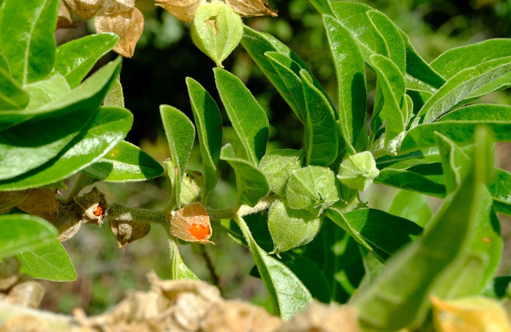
<question>what depth is the green leaf at [347, 81] at
Don't use digits.</question>
<answer>two hundred twenty-seven millimetres</answer>
<question>If I'm looking through this camera, how far away is the dried brown husk at [121, 26]? Don't use digits.</question>
<answer>two hundred fifty-three millimetres</answer>
<question>In this picture, how far from the camera is point [74, 2]? Don't use digits.</question>
<answer>two hundred fifty-one millimetres</answer>
<question>Check: the unripe green fruit at [358, 170] nearer than 100 millimetres to camera?</question>
<answer>nope</answer>
<question>Find the distance between the green leaf at [347, 81] and the unripe green fruit at [358, 170]. Don't use digits.</question>
<answer>twenty-nine millimetres</answer>
<question>I want to know how far point [50, 214] is from the camera. Don't use digits.</question>
<answer>two hundred twenty-four millimetres</answer>
<question>From the viewpoint of this shot, is point [41, 260] under 150 millimetres away?</question>
<answer>nope</answer>
<question>What's the z-distance of point [488, 114] from the camera? Don't use digits.</question>
<answer>two hundred seventeen millimetres</answer>
